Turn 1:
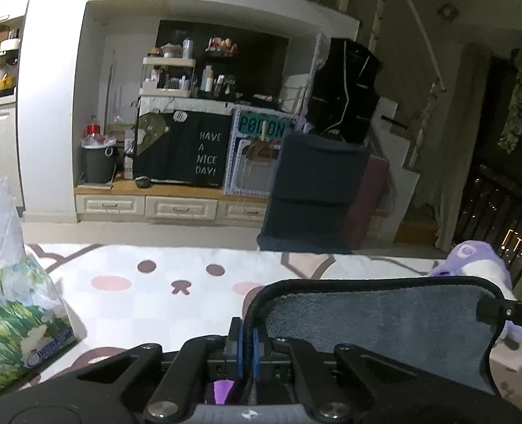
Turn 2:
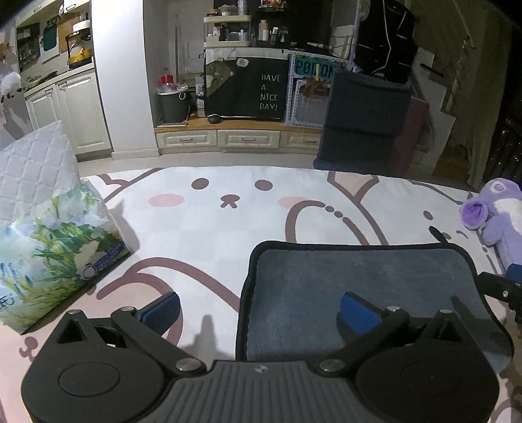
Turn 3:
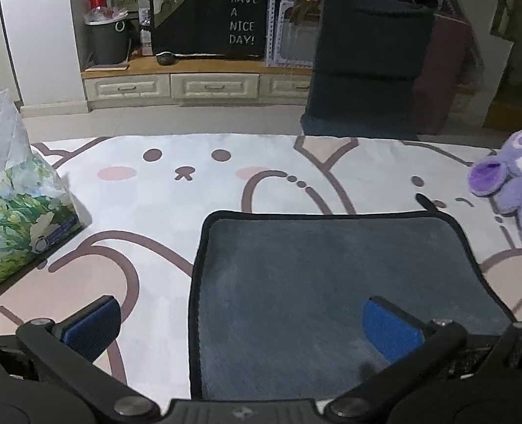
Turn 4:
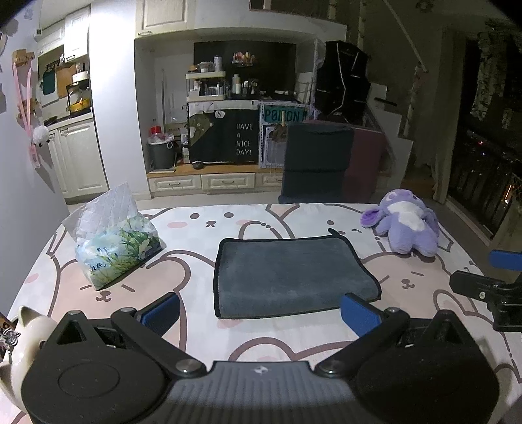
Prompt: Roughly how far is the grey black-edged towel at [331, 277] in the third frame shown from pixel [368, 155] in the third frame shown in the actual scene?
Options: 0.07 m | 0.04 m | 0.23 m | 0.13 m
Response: 0.23 m

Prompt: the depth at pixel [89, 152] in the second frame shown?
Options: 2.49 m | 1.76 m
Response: 1.76 m

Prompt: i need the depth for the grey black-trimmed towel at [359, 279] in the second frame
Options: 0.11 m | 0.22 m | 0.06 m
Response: 0.22 m

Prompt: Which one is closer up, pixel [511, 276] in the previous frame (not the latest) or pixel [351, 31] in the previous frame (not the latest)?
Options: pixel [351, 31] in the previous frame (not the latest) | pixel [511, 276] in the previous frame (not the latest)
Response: pixel [511, 276] in the previous frame (not the latest)

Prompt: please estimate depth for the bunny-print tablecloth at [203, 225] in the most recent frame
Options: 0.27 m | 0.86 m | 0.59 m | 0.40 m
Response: 0.59 m

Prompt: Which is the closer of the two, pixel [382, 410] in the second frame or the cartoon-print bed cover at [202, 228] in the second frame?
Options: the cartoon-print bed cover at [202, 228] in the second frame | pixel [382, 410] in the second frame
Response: pixel [382, 410] in the second frame

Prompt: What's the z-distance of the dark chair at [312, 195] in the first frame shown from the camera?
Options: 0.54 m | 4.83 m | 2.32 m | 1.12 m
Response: 1.12 m

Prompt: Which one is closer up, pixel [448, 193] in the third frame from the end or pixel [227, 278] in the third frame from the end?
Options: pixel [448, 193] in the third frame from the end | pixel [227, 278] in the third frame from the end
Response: pixel [227, 278] in the third frame from the end

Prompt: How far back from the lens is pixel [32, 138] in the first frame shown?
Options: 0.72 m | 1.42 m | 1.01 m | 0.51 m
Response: 1.42 m

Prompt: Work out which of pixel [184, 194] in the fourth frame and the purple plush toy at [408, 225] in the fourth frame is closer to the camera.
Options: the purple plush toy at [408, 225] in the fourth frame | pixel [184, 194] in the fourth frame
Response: the purple plush toy at [408, 225] in the fourth frame

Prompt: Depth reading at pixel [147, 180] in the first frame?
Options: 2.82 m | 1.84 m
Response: 1.84 m

